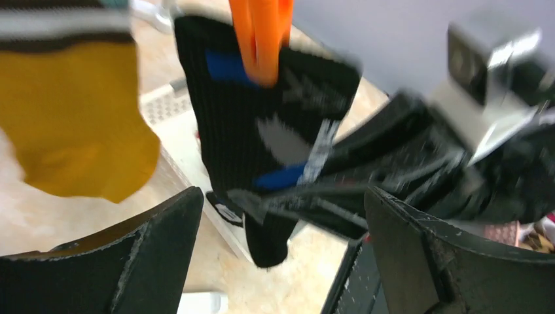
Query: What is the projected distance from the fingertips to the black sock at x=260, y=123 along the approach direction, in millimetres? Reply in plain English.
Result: Counting only the direction the gripper points, the black sock at x=260, y=123 is ahead of the jaw tips by 25 millimetres.
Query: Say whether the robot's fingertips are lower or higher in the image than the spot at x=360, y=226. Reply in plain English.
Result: The robot's fingertips are higher in the image.
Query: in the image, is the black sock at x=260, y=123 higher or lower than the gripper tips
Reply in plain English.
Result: In the image, the black sock at x=260, y=123 appears higher than the gripper tips.
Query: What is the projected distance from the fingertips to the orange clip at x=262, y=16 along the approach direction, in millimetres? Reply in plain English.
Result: Counting only the direction the gripper points, the orange clip at x=262, y=16 is ahead of the jaw tips by 17 millimetres.
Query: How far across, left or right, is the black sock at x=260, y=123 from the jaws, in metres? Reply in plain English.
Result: The left/right displacement of the black sock at x=260, y=123 relative to the tool tip is 0.011 metres to the left.
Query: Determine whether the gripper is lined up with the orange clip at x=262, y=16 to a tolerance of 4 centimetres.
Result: No
